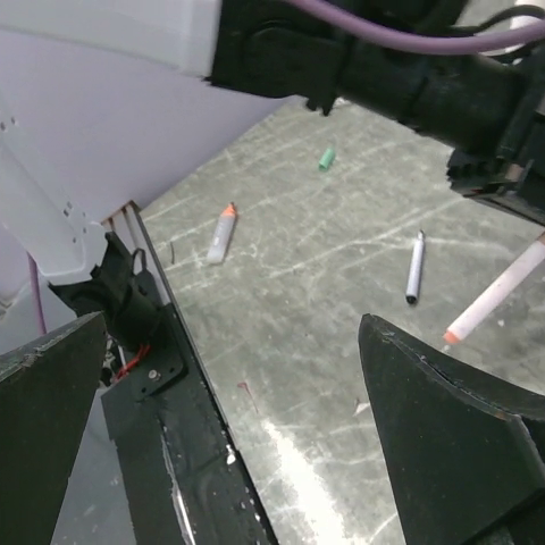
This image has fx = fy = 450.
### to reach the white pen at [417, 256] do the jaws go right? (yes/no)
Yes.

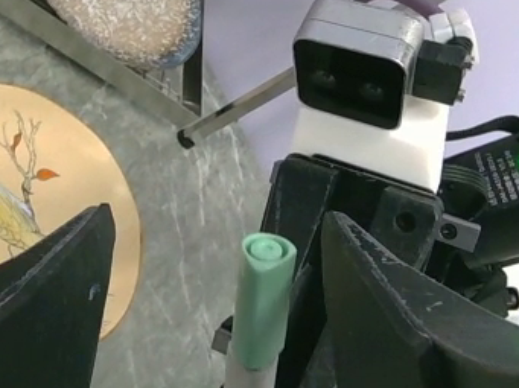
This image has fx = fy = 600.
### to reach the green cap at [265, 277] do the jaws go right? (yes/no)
Yes.

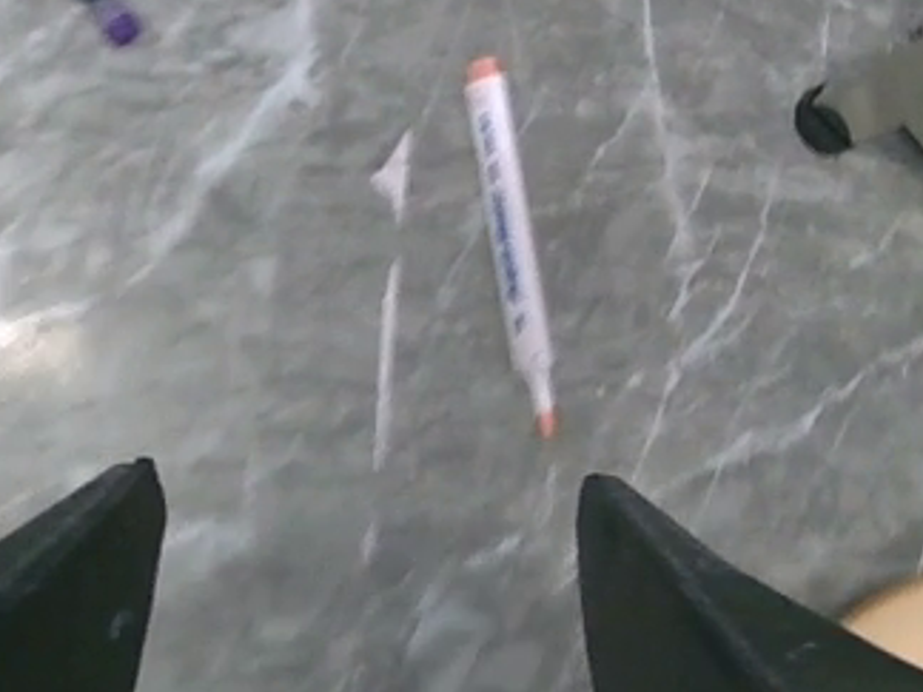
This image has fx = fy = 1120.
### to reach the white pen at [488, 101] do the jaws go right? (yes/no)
Yes.

